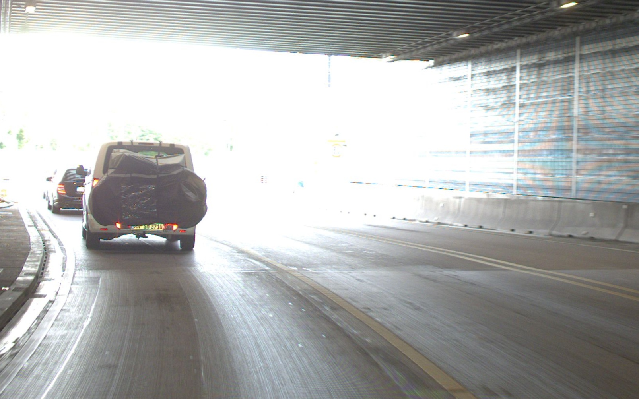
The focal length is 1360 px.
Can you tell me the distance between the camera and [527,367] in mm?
10119

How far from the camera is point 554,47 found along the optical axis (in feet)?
117

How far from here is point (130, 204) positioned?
2119cm

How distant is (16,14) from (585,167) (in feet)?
49.6

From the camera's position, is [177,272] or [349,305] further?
[177,272]

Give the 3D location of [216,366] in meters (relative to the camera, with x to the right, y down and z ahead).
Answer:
(-0.76, 1.23, 10.08)

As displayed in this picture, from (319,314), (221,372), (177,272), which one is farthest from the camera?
(177,272)

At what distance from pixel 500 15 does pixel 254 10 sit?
6.10 m

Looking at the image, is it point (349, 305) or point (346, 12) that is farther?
point (346, 12)

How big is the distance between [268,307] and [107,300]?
189cm

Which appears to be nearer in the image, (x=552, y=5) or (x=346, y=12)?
(x=552, y=5)

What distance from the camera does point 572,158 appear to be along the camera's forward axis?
34660mm

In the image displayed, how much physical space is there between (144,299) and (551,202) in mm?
19072

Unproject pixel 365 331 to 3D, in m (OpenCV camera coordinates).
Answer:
(0.41, 1.17, 12.25)

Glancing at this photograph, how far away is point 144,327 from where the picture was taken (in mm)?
12514

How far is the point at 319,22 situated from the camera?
36.1m

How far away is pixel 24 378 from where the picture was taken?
31.6 feet

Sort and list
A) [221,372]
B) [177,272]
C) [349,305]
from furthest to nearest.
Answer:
1. [177,272]
2. [349,305]
3. [221,372]

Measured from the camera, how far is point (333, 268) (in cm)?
1934

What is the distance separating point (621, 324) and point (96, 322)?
4887mm

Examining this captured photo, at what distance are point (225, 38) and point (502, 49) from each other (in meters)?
8.47

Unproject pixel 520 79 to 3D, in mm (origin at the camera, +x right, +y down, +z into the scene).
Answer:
(5662, -3361, 38377)

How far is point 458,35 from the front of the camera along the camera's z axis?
38423 mm
